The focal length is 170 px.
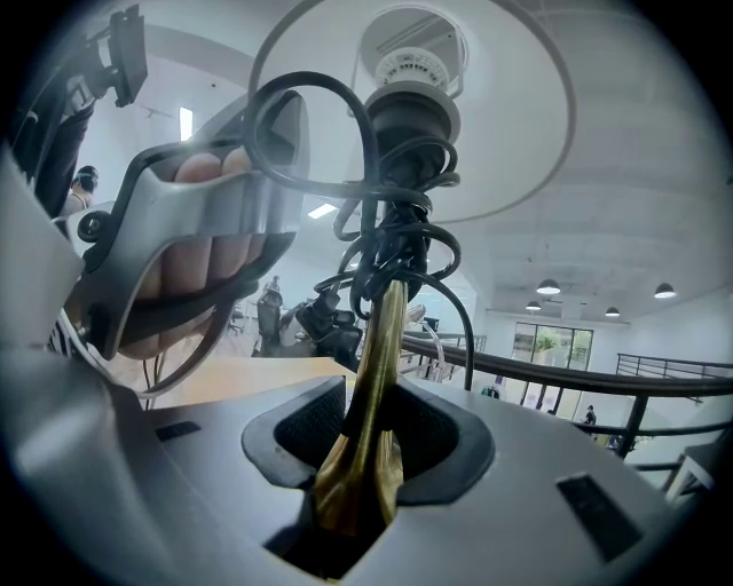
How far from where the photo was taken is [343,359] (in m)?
1.718

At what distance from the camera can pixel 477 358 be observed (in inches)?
27.61

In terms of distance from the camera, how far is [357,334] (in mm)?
1632

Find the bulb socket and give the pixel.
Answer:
(412, 68)

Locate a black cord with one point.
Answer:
(394,245)

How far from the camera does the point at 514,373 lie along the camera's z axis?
0.571 metres

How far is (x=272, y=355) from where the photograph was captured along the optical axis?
1.635 metres

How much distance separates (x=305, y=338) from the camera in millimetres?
1882
